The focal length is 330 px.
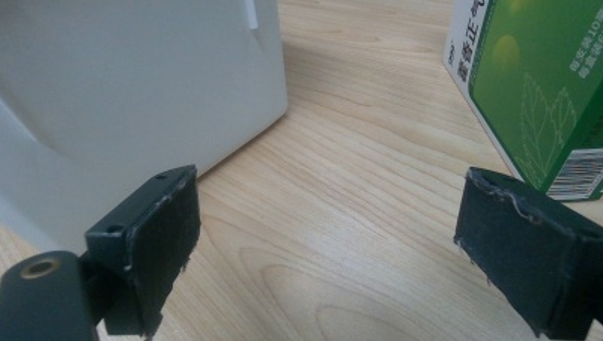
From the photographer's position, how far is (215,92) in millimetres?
166

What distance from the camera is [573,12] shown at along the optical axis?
0.390ft

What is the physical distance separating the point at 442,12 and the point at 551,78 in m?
0.23

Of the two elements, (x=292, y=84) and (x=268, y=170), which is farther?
(x=292, y=84)

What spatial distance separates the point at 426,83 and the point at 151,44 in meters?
0.18

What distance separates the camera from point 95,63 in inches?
4.63

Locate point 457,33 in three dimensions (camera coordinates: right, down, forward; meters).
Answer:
(0.104, -0.091, 0.218)

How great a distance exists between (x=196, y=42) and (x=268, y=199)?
0.271 feet

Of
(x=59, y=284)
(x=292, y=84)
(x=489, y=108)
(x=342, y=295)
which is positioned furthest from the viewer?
(x=292, y=84)

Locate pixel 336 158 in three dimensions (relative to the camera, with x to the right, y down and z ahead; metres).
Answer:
(0.020, -0.007, 0.189)

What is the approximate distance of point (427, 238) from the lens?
146mm

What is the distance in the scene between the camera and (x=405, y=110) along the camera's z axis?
0.705ft

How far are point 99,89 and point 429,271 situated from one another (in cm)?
14.9

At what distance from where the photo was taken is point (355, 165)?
0.598 ft

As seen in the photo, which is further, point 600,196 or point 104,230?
point 600,196

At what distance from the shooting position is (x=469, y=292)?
0.13m

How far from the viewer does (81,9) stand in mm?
108

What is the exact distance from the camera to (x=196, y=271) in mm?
145

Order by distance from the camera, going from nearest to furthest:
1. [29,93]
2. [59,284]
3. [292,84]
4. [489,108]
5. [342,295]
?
[59,284] < [29,93] < [342,295] < [489,108] < [292,84]

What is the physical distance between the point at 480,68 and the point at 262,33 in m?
0.13

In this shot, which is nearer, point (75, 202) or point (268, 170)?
point (75, 202)

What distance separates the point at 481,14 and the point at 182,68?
16.5 centimetres

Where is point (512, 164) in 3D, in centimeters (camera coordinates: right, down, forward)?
(10.7, -0.3, 16.6)
